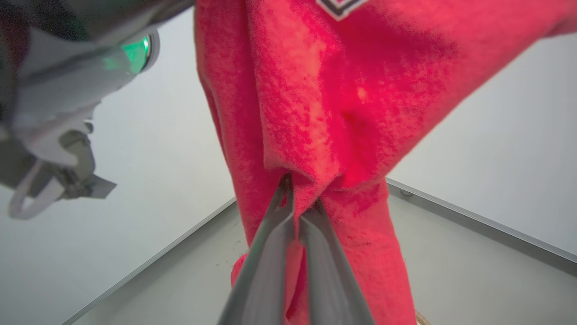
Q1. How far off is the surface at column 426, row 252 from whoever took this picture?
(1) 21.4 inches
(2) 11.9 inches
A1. (1) 21.4 inches

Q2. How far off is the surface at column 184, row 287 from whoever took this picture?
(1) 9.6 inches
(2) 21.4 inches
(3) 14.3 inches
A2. (2) 21.4 inches

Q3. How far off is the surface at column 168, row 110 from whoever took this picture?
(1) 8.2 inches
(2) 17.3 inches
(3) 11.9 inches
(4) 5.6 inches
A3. (2) 17.3 inches

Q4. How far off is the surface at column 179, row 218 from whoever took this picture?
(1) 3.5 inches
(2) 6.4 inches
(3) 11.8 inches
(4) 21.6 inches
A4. (4) 21.6 inches

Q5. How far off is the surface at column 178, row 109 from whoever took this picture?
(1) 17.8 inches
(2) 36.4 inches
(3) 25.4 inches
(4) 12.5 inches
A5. (1) 17.8 inches

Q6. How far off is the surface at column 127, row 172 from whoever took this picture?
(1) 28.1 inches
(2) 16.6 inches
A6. (2) 16.6 inches

